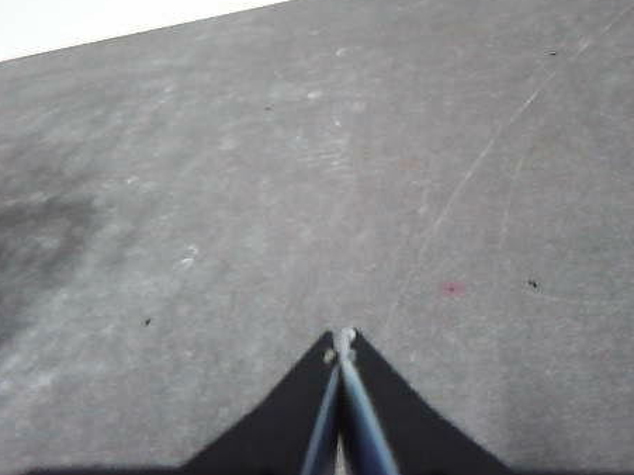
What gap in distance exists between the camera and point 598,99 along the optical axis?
1.309ft

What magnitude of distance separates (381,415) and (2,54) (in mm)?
872

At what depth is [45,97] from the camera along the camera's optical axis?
0.66m

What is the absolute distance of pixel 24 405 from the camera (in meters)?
0.31

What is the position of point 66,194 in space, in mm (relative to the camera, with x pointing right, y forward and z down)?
(-184, 476, -32)

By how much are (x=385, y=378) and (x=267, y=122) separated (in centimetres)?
40.7

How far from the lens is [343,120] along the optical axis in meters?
0.46

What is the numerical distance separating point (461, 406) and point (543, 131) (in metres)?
0.21

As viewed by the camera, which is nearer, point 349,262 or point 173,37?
point 349,262

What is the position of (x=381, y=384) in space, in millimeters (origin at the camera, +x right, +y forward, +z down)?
(11, 103, 24)

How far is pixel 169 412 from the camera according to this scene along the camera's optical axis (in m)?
0.28

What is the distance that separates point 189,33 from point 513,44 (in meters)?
0.39

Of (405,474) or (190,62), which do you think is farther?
(190,62)

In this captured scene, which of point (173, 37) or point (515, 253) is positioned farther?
point (173, 37)

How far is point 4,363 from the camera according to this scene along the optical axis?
33.8 cm

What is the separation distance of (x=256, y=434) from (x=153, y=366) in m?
0.24

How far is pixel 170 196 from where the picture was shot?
437 millimetres

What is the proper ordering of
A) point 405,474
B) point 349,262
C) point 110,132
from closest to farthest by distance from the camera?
1. point 405,474
2. point 349,262
3. point 110,132

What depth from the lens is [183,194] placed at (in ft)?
1.43

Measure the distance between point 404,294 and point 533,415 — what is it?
0.288 ft

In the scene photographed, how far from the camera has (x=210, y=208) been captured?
1.347ft

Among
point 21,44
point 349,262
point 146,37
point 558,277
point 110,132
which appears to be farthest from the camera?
point 21,44

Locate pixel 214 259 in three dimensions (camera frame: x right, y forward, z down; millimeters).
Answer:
(-59, 365, 12)
